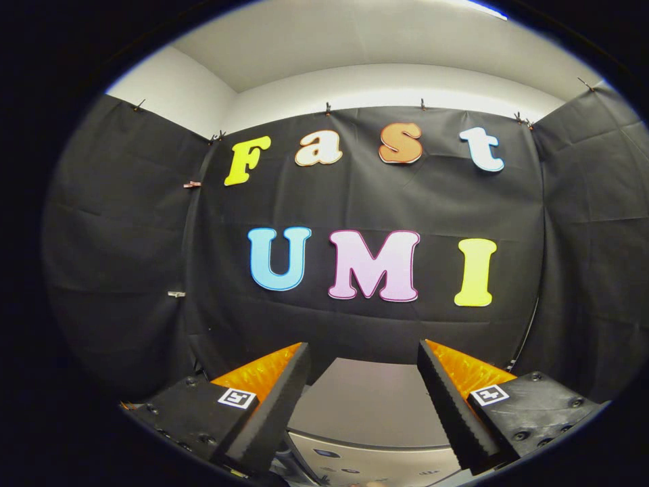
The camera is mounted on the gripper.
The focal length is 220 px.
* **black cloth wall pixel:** (366, 202)
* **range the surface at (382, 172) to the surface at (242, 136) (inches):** 38.9
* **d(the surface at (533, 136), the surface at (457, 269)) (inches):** 36.4
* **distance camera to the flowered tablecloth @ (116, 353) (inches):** no flowered tablecloth in this image
